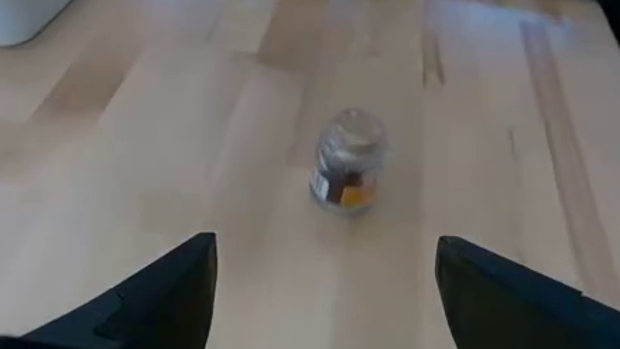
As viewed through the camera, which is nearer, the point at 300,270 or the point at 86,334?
the point at 86,334

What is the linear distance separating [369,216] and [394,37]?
0.200m

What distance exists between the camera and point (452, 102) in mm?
372

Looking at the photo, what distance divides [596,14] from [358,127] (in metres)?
0.367

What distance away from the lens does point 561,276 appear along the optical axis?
0.283 m

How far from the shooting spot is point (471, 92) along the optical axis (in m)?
0.383

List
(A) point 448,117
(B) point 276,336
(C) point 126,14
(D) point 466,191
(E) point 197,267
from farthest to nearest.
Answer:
1. (C) point 126,14
2. (A) point 448,117
3. (D) point 466,191
4. (B) point 276,336
5. (E) point 197,267

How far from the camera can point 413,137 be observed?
34.3 cm

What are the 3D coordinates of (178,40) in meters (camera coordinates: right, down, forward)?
(-0.113, -0.115, 0.386)

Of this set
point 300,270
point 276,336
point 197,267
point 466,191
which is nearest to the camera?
point 197,267

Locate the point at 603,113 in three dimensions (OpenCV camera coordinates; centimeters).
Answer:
(23.5, -4.9, 38.5)

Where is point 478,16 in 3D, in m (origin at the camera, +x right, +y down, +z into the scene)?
(0.162, -0.153, 0.456)

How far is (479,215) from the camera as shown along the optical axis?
0.305 meters

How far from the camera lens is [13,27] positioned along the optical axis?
0.349 metres

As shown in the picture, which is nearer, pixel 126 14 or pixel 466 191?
pixel 466 191

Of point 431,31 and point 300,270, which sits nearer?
point 300,270

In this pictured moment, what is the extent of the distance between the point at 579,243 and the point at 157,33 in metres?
0.357

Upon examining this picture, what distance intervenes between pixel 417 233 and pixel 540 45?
0.841ft

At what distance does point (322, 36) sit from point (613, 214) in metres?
0.259

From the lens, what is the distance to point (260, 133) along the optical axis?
328 mm

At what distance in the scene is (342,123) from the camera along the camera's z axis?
0.263m

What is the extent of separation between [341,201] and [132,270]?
12.9 cm

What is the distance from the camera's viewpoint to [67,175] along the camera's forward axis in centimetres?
28.7
